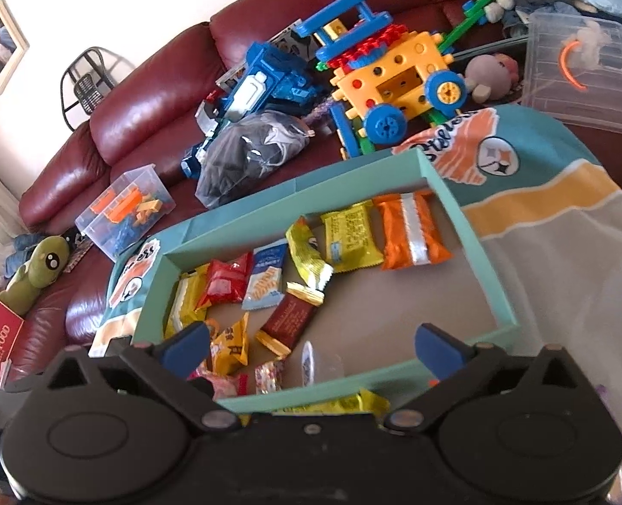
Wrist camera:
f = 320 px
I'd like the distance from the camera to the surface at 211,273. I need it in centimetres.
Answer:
40.6
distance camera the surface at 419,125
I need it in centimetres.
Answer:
49.2
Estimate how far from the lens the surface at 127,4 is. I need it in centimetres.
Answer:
88.8
